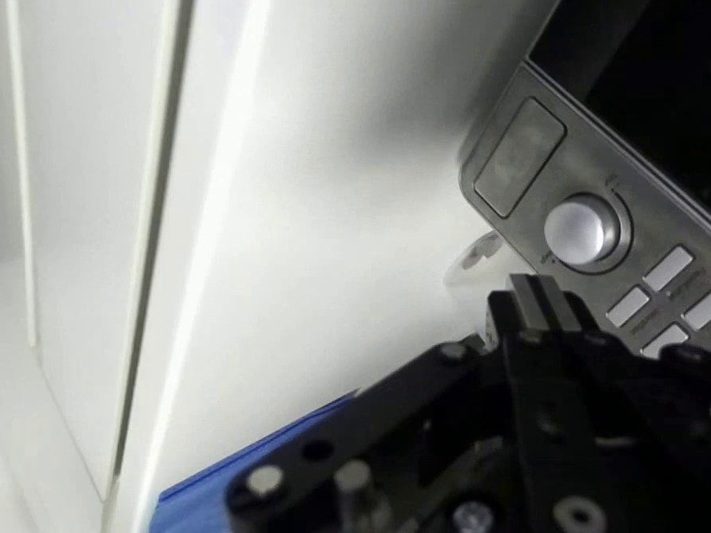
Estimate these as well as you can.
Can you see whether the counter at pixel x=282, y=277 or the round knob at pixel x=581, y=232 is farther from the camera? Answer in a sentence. As for the counter at pixel x=282, y=277 and the round knob at pixel x=581, y=232, the farther away is the counter.
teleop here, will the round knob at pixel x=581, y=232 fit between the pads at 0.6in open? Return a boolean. false
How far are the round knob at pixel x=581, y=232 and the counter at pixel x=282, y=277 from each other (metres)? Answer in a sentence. The 3D distance between the round knob at pixel x=581, y=232 and the counter at pixel x=282, y=277 comes to 0.162m.
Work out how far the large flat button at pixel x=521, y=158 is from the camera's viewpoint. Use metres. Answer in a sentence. In camera coordinates, the large flat button at pixel x=521, y=158 has a depth of 0.289m.
